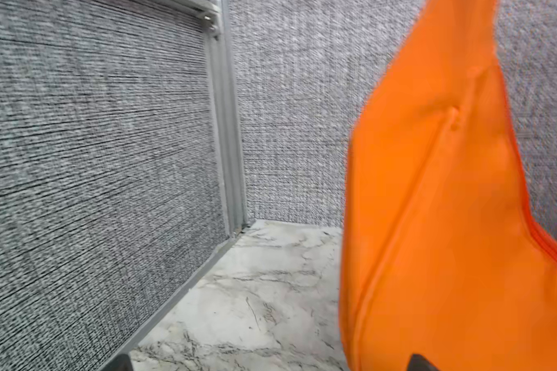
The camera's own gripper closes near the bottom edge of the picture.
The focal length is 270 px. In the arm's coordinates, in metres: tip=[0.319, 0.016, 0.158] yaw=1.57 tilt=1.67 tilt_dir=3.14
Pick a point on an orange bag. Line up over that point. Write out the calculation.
Orange bag: pixel (458, 259)
Going straight down, the gripper lands: below the picture
Offset right in the picture: about 0.094 m
Offset up in the picture: about 0.045 m
Picture right, in the arm's axes = (cos(yaw), sin(yaw)) = (cos(1.57), sin(1.57)) = (0.001, 1.000)
Picture up, in the arm's axes = (-sin(yaw), cos(yaw)) = (-1.000, 0.001)
Move = offset right * picture right + offset up * picture up = 0.094 * (0.001, 1.000) + 0.045 * (-1.000, 0.001) = (-0.045, 0.094) m
Goal = tip + move = (0.319, 0.016) + (-0.045, 0.094) = (0.274, 0.110) m
Length of the move = sqrt((-0.045)^2 + 0.094^2) = 0.104 m
Lined up before the move (within 0.02 m)? 0.104 >= 0.02, so no
